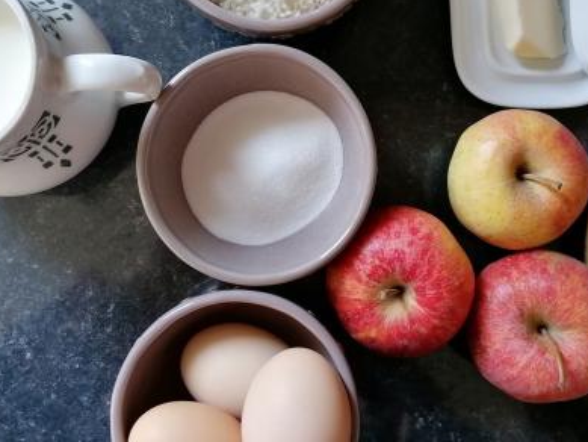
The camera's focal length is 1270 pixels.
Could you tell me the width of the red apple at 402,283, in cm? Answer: around 7 centimetres
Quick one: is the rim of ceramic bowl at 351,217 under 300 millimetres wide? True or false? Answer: true
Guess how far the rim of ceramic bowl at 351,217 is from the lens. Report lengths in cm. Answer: around 64 centimetres
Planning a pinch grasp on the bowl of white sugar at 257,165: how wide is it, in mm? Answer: around 126 millimetres
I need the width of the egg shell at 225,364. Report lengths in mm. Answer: around 40 millimetres
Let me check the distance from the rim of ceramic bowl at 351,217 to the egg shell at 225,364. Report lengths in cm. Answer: around 10 centimetres
